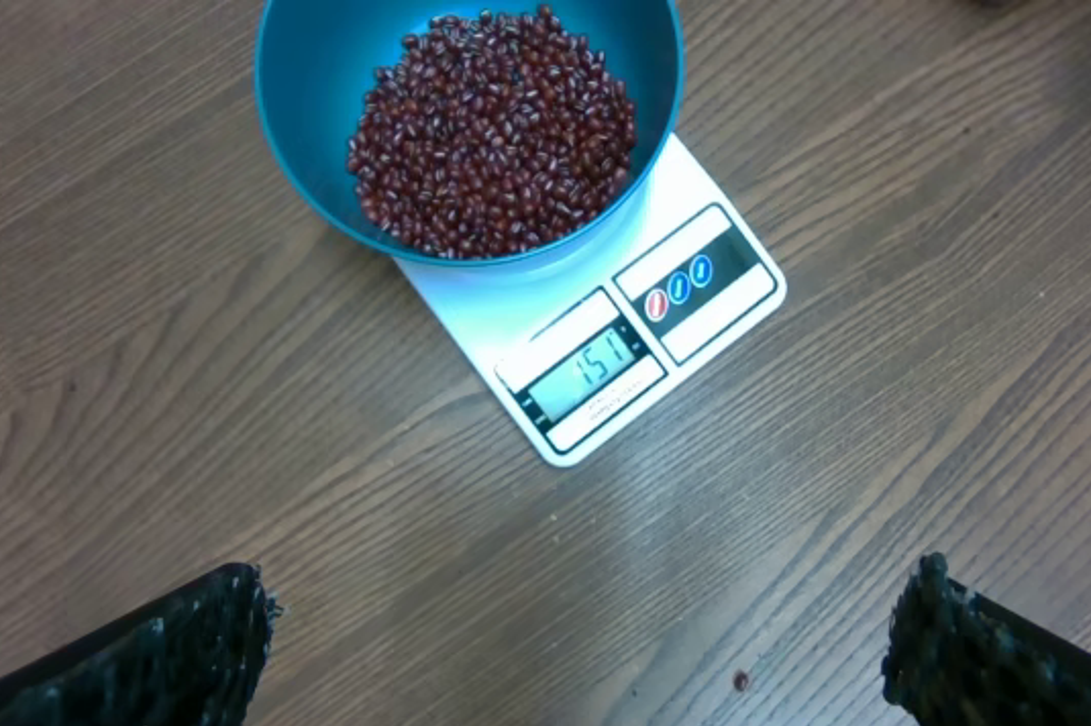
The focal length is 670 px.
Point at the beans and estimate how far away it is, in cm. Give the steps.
Pixel: (492, 133)
Endpoints: (349, 147), (636, 121)
Apparent span = √((636 - 349)² + (147 - 121)²) = 288 px
True span ≈ 13.4 cm
Distance from the camera = focal length · true span / apparent span = 670 · 13.4 / 288 = 31.2 cm
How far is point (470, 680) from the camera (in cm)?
32.5
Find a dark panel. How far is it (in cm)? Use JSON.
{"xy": [680, 286], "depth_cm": 33.4}
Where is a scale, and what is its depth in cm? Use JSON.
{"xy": [722, 255], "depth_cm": 33.7}
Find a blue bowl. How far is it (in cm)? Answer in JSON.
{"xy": [296, 145], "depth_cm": 26.7}
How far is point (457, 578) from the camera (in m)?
0.331
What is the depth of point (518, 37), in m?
0.320
